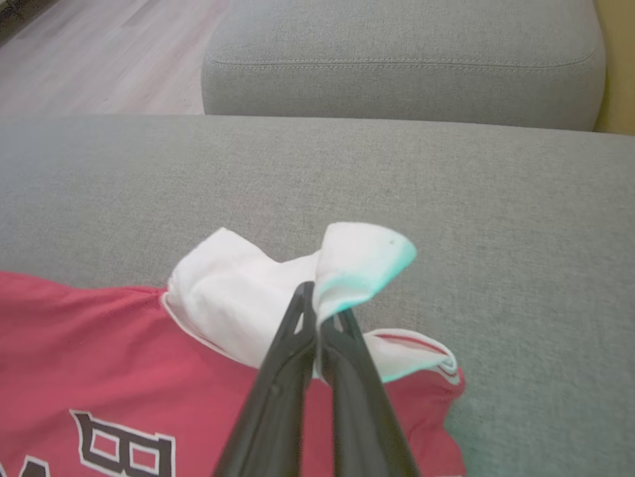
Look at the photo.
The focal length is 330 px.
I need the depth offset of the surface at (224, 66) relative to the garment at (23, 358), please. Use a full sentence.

The difference in camera distance, the surface at (224, 66) minus the garment at (23, 358), is 30.2 centimetres.

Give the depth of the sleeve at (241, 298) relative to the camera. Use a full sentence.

In camera coordinates, the sleeve at (241, 298) has a depth of 13.8 centimetres.

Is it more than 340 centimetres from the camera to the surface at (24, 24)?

No

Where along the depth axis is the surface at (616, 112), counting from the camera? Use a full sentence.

The camera is separated from the surface at (616, 112) by 39.7 centimetres.

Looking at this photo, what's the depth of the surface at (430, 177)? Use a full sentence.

The surface at (430, 177) sits 24.7 centimetres from the camera.

